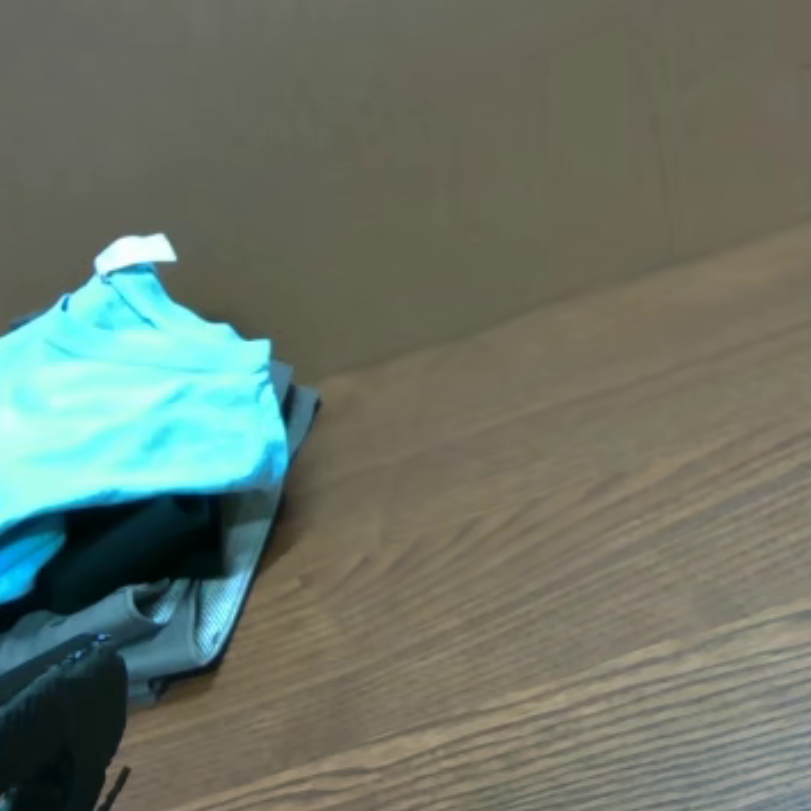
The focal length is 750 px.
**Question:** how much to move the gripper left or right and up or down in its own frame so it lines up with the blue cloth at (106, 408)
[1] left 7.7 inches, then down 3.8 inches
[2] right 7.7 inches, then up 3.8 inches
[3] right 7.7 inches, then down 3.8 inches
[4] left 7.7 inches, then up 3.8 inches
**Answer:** 1

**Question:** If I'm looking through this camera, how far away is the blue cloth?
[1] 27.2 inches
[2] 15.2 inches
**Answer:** 2

